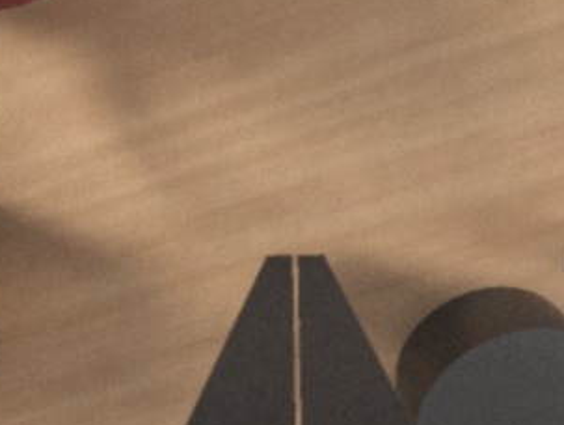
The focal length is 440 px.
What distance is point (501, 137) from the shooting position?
0.119m

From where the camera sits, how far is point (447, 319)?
0.433ft

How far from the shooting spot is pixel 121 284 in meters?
0.130

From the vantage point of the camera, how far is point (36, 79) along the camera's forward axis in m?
0.108

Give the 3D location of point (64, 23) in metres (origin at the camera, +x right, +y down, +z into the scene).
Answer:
(-0.051, -0.044, 0.103)

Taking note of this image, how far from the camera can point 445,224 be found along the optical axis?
128mm

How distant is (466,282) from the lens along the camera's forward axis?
5.36 inches

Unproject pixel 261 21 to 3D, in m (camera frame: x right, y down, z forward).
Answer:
(-0.005, -0.046, 0.105)

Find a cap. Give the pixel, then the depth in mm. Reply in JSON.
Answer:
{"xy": [505, 386], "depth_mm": 125}

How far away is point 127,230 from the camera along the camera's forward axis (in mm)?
124

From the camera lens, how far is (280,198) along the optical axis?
123mm
